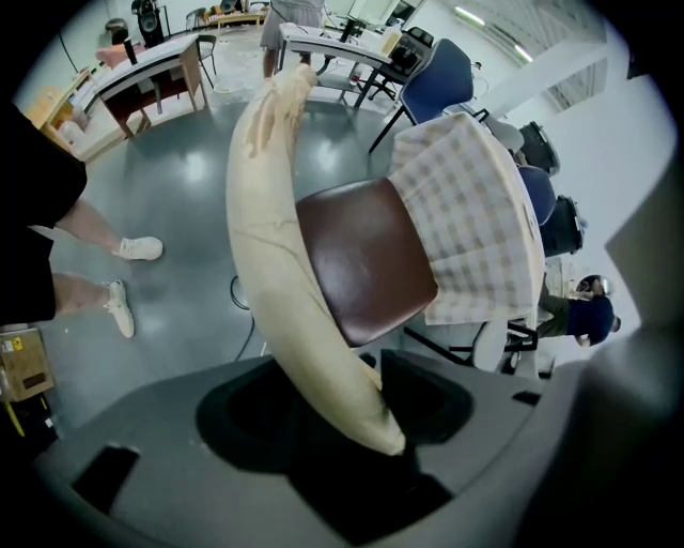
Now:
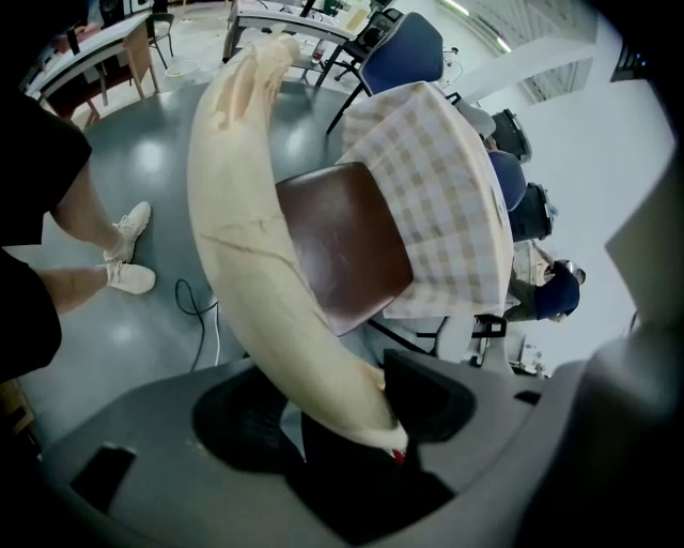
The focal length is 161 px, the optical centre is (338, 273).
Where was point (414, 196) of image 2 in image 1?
[457, 212]
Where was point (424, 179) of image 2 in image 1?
[467, 198]
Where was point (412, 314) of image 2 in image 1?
[453, 319]
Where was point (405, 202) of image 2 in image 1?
[450, 217]
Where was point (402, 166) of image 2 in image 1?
[447, 186]
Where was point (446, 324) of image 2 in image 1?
[480, 335]
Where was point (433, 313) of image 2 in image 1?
[473, 318]
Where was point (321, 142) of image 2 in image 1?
[364, 161]
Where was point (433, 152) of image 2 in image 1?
[475, 175]
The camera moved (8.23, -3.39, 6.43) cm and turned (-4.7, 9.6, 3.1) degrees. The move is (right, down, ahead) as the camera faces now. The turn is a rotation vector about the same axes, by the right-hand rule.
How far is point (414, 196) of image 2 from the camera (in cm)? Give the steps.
Same point in image 1: (457, 212)
Lens distortion: too large to triangulate
Estimated depth ≈ 39.2 cm
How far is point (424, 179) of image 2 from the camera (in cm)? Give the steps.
Same point in image 1: (467, 198)
Lens distortion: too large to triangulate
Estimated depth ≈ 34.7 cm
